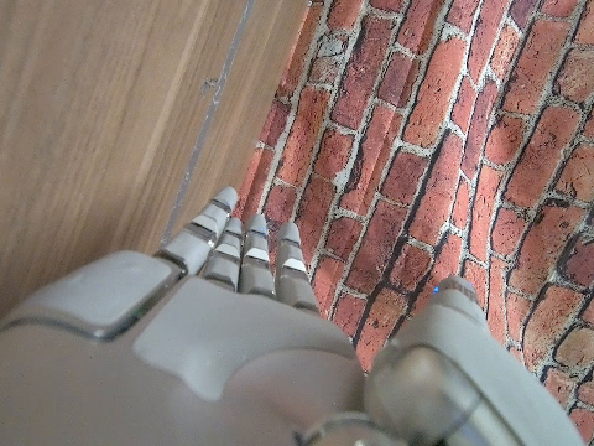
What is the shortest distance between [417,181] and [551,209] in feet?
0.93

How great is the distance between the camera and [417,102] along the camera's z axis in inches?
20.35

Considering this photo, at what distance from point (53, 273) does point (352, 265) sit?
492 millimetres

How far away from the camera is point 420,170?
517mm

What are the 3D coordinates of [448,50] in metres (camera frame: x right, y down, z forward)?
(0.268, -0.283, 0.510)

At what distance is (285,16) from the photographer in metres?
0.43

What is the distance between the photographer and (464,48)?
1.692 feet

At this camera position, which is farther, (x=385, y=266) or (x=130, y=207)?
(x=385, y=266)

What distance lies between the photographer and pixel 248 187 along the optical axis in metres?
0.56

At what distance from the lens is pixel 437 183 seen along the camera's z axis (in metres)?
0.52

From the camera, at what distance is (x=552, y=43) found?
56.4cm

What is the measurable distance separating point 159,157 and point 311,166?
37.0 cm

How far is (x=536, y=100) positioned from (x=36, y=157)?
755mm

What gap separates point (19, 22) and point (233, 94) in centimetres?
24.7

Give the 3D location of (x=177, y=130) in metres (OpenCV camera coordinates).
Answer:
(-0.101, -0.072, 0.230)

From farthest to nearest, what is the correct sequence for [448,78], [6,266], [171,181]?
[448,78] → [171,181] → [6,266]

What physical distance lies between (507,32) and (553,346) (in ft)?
1.95

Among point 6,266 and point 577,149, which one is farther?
point 577,149

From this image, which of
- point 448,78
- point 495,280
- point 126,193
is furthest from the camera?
point 495,280

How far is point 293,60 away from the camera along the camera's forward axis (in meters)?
0.55

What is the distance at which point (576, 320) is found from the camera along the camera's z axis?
57.1 cm

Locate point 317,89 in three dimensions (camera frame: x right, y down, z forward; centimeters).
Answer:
(3.8, -23.5, 53.9)

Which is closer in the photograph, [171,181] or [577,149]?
[171,181]
